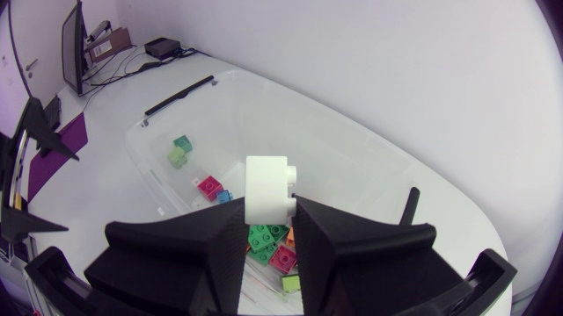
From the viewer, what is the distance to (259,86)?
257mm

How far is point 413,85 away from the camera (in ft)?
1.126

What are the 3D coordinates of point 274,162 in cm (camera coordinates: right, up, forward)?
(0.1, -0.7, 9.7)

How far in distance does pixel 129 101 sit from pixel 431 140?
0.884 m

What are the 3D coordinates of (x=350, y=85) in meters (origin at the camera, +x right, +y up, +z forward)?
(0.191, 0.156, 0.456)

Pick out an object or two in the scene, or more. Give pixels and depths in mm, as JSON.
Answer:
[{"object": "white brick", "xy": [266, 188], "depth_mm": 93}]

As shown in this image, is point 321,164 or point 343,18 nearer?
point 321,164

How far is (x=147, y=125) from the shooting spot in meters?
0.202

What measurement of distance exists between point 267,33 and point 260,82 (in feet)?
1.191

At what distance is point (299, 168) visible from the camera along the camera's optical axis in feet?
0.939

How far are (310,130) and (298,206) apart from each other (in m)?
0.165

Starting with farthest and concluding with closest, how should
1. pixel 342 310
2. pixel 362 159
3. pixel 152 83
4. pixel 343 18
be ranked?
pixel 152 83 > pixel 343 18 > pixel 362 159 > pixel 342 310

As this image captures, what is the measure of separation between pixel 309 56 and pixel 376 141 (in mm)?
376

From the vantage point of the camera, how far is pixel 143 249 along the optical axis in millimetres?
36

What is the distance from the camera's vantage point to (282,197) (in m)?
0.092

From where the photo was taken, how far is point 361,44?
373 mm

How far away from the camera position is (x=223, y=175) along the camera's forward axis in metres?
0.363

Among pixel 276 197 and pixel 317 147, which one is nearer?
pixel 276 197
